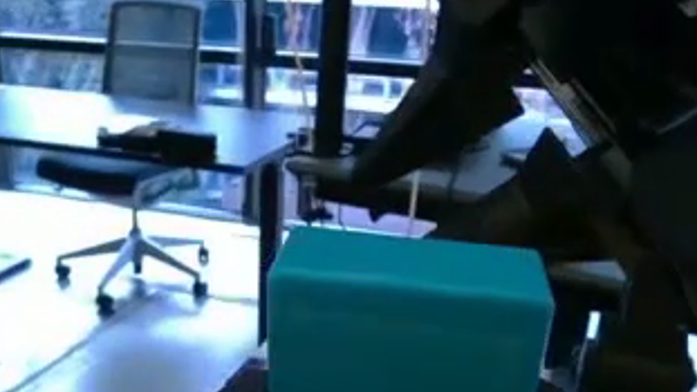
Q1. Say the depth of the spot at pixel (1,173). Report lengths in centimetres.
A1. Maybe 390.8 cm.

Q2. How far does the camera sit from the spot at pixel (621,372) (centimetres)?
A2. About 57.7 cm.

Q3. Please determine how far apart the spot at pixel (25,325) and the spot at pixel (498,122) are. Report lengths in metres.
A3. Close to 2.722 m.

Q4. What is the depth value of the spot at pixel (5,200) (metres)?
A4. About 3.880 m.

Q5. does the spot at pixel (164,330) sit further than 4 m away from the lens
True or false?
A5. False

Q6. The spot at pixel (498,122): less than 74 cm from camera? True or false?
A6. True

